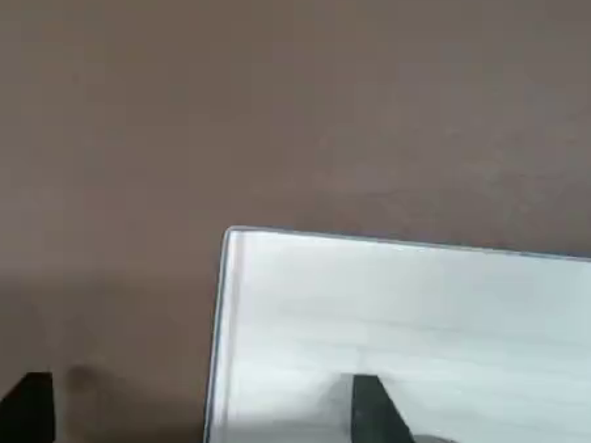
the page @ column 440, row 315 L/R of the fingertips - Right
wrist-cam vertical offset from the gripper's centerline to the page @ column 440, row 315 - 0.9 inches up
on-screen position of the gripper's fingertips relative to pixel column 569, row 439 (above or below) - Above
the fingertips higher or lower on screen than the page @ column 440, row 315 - Lower
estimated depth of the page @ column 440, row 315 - 5.8 inches
